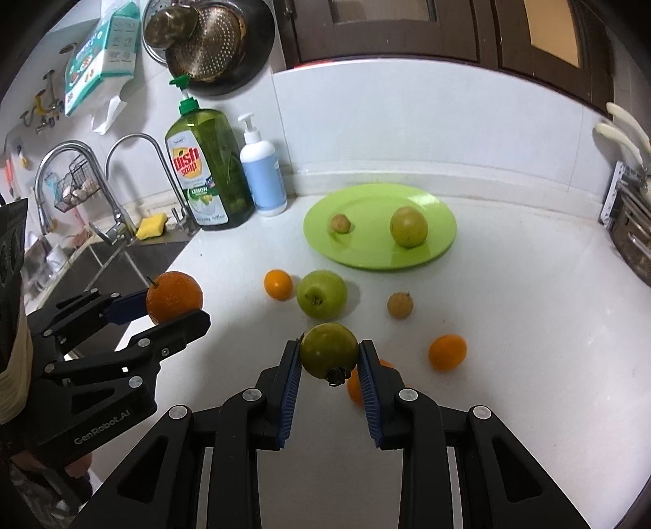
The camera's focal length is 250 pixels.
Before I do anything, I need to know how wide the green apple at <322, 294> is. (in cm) ~4.9 cm
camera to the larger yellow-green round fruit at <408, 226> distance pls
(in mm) ~290 mm
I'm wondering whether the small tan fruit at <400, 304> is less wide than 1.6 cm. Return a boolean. False
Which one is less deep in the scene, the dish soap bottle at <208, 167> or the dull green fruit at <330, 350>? The dull green fruit
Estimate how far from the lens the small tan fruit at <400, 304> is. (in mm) ~236 mm
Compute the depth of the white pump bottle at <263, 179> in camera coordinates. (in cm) ~37.9 cm
